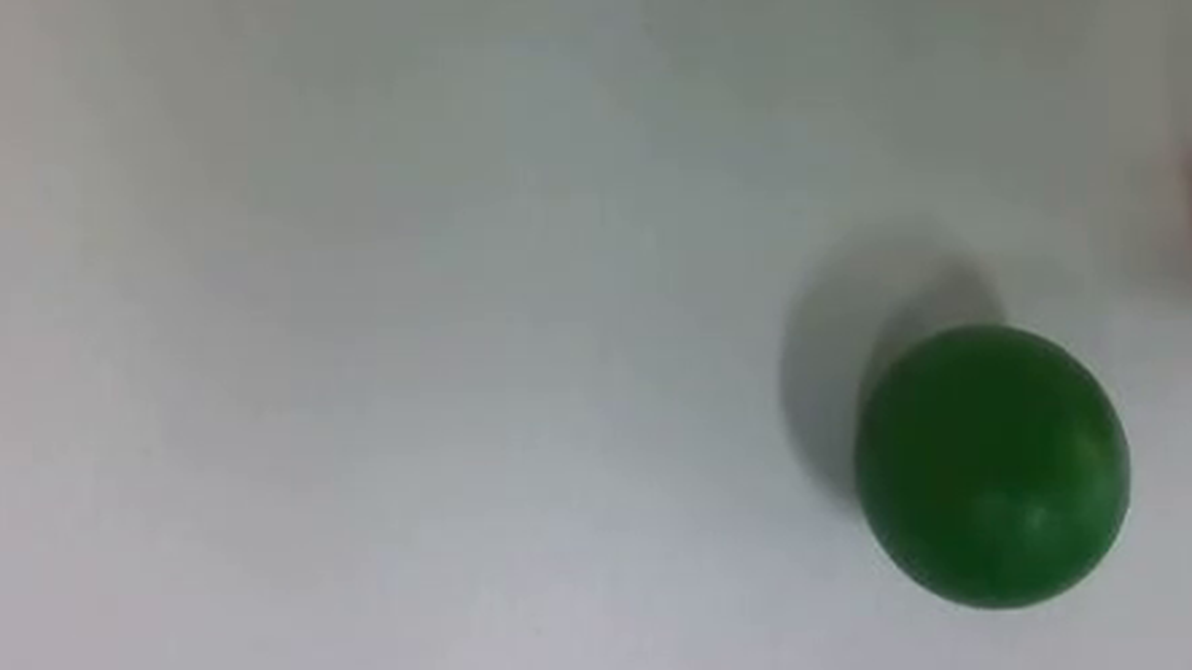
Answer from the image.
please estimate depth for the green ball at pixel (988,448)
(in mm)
247 mm
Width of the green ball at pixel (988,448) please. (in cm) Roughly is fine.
4 cm
